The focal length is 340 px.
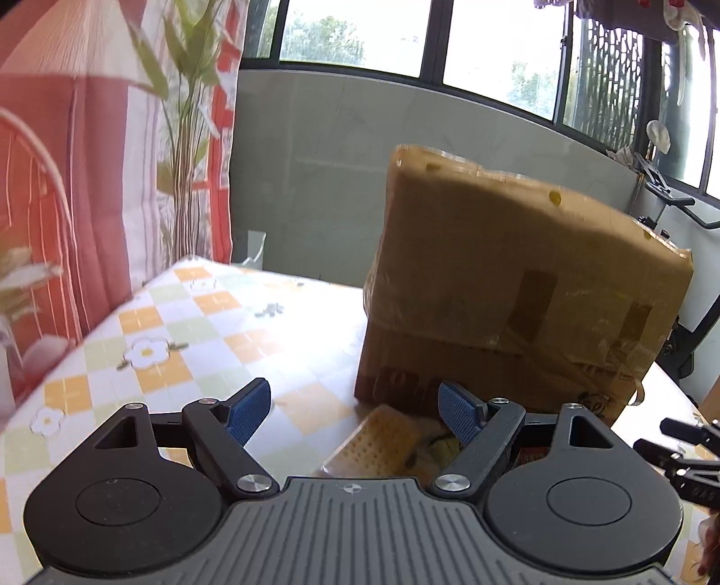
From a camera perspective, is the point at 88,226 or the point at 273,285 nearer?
the point at 88,226

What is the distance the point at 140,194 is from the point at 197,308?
0.216m

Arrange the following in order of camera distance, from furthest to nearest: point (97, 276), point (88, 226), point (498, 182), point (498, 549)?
point (97, 276) > point (88, 226) > point (498, 182) > point (498, 549)

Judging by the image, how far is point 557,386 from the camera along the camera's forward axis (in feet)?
0.846

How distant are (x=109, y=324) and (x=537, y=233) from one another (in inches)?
18.12

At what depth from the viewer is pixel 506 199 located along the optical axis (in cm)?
19.9

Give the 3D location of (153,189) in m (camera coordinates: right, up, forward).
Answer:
(-0.327, 0.188, 0.458)

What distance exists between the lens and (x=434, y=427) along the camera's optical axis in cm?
29.1

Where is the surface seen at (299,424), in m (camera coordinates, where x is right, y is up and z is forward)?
(-0.046, -0.103, 0.278)

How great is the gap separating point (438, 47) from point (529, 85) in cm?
52.6

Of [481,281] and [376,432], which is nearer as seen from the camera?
[481,281]

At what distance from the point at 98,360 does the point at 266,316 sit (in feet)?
0.717

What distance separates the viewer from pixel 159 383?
283mm

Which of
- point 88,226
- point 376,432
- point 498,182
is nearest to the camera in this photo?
point 498,182

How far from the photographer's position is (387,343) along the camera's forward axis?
272mm

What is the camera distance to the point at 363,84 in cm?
119.7

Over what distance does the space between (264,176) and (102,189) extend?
3.633 feet

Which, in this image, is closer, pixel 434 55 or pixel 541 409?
pixel 541 409

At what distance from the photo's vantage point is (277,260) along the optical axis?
1.570 metres

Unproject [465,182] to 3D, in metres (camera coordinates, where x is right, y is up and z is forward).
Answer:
(0.073, 0.080, 0.203)

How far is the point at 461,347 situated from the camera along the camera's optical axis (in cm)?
26.0

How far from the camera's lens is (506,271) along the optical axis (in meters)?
0.223

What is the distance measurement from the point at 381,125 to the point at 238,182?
0.671m
